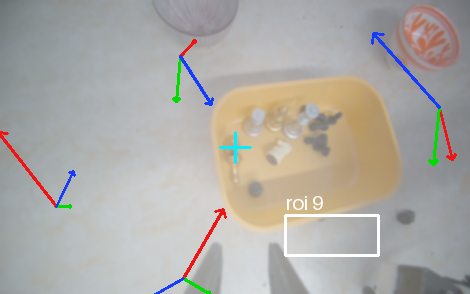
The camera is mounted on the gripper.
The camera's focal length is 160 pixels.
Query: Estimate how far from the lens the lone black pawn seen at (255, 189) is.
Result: Approximately 23.5 cm.
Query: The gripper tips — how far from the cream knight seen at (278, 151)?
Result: 16.9 cm.
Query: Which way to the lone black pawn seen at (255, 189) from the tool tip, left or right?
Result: Going by the photo, right.
